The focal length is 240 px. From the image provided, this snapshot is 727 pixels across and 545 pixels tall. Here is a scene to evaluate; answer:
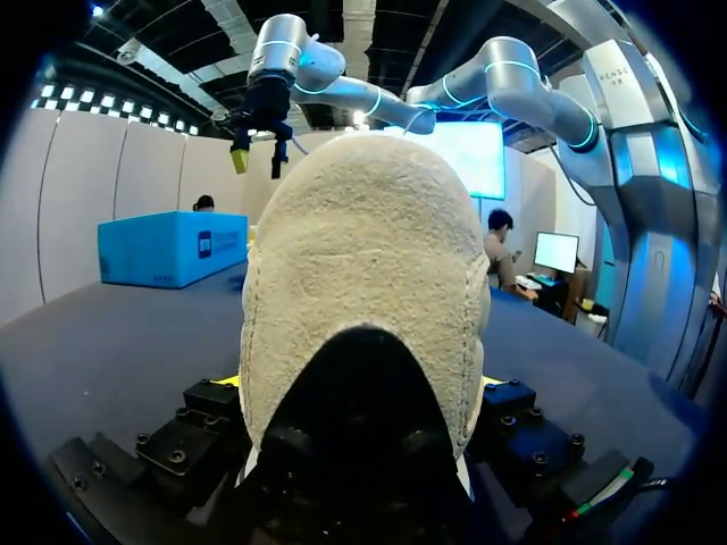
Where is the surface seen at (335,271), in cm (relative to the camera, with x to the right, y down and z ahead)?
(-0.6, -0.1, 5.3)

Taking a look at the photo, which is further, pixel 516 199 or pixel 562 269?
pixel 516 199

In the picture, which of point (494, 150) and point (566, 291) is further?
point (566, 291)

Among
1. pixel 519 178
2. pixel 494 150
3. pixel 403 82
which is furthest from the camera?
pixel 403 82

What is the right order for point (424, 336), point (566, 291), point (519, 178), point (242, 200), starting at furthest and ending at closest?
point (242, 200)
point (519, 178)
point (566, 291)
point (424, 336)

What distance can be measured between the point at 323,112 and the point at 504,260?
186.09 inches

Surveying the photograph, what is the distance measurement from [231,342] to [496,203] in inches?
87.69

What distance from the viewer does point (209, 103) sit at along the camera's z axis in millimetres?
3056

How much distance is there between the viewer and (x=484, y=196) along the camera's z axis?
62.16 inches

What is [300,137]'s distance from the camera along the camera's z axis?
221.7 cm

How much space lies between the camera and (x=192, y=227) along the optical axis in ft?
1.21

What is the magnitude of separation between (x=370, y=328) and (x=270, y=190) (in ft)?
9.02

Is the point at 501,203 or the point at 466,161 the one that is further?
the point at 501,203

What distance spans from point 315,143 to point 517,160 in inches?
85.56

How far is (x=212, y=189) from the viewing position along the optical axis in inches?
83.84

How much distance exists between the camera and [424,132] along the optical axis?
2.148 ft

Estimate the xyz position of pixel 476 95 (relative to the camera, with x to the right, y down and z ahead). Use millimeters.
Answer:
(280, -444, 409)

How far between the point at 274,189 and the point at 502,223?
90.21 inches

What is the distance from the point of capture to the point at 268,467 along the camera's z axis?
0.138ft

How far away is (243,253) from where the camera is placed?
0.66 m

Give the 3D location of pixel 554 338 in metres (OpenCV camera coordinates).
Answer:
(0.242, 0.076, 0.221)

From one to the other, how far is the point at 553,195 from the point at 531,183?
546 mm

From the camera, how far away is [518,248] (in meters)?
2.11
